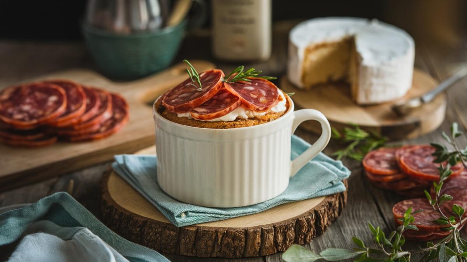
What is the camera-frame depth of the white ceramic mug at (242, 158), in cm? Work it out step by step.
Edge pixels: (155, 139), (329, 141)
Real size across the line of sight ≈ 14.5 cm
Size in the image = √((329 - 155)² + (141 - 139)²) = 174 px
Focal length ≈ 1170 px
Depth = focal length · real size / size in the image = 1170 · 14.5 / 174 = 97.5 cm
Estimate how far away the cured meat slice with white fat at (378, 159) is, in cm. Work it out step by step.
Edge pixels: (361, 162), (396, 162)
Real size across the line of sight ≈ 3.2 cm
Size in the image = 396 - 361 = 35 px
Depth = focal length · real size / size in the image = 1170 · 3.2 / 35 = 107.0 cm
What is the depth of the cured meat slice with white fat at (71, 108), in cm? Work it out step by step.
Edge pixels: (65, 80), (65, 126)
Real size across the line of sight ≈ 4.4 cm
Size in the image = 126 - 80 = 46 px
Depth = focal length · real size / size in the image = 1170 · 4.4 / 46 = 111.9 cm
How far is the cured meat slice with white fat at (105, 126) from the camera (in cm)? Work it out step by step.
Edge pixels: (73, 142), (121, 95)
Real size across the line of sight ≈ 6.5 cm
Size in the image = √((121 - 73)² + (142 - 95)²) = 67 px
Depth = focal length · real size / size in the image = 1170 · 6.5 / 67 = 113.5 cm
